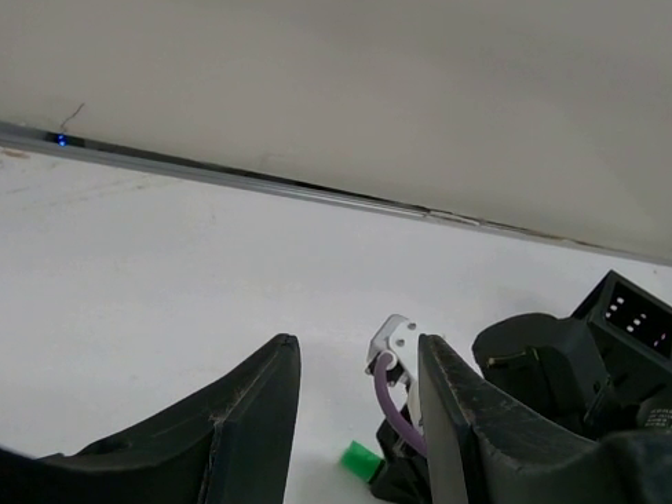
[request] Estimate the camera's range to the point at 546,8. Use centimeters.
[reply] 60.8 cm.
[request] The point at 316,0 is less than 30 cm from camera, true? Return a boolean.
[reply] False
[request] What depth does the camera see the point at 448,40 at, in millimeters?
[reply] 631 mm.
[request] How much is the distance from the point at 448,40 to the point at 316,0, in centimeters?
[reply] 15.7 cm.
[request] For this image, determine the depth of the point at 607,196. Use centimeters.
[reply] 80.1 cm.
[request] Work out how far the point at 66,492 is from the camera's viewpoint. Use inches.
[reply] 1.8 in.
